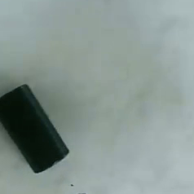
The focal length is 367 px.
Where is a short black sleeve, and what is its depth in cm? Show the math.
Location: (29, 130)
Endpoints: (7, 93), (53, 164)
Apparent span = sqrt((53 - 7)^2 + (164 - 93)^2) = 85 px
Actual span ≈ 3.5 cm
Distance from the camera = focal length * actual span / apparent span = 367 * 3.5 / 85 = 15.1 cm
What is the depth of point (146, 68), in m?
0.18
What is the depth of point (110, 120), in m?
0.18
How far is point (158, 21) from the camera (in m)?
0.19
